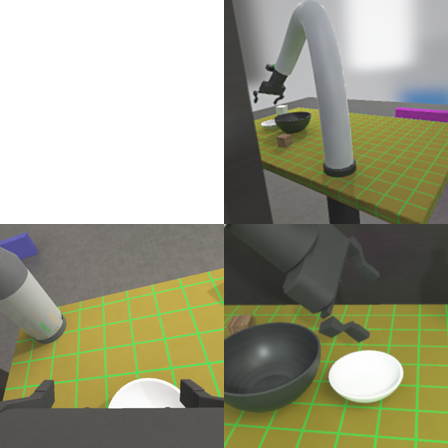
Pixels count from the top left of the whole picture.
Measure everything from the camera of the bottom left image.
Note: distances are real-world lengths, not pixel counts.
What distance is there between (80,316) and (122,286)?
1307mm

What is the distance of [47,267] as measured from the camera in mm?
2019

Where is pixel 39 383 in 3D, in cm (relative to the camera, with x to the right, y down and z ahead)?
(-11.8, 7.7, 30.5)

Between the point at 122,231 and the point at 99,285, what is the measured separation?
2.452ft

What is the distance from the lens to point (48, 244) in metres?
2.260

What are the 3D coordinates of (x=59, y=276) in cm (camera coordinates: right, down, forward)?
(-53.0, -59.5, 189.1)

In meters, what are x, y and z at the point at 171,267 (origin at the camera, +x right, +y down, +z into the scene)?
(0.478, -0.551, 1.567)

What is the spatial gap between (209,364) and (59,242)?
7.809 ft

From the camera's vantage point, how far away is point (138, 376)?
10.69 inches

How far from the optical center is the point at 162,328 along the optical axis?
0.301 meters

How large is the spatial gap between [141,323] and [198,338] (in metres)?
0.085

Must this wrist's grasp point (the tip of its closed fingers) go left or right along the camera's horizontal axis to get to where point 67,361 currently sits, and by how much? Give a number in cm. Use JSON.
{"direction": "left", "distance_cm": 7.6}

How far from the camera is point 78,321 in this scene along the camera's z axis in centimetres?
35.0

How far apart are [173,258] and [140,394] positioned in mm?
1609

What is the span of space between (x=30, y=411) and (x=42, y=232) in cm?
288.6

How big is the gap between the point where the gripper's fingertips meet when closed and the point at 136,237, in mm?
2021

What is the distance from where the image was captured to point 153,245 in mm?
1758

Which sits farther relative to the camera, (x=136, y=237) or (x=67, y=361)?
(x=136, y=237)

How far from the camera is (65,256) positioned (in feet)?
6.668

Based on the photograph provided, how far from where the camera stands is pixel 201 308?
0.302m

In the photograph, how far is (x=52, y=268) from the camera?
6.507 feet
